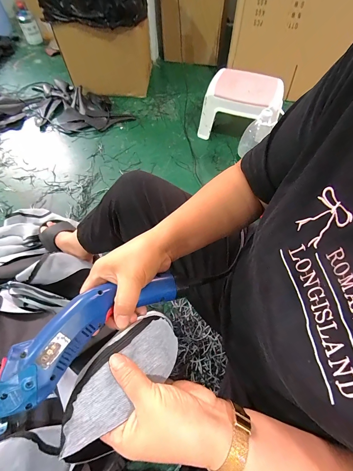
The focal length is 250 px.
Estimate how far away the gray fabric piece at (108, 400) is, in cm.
25.1
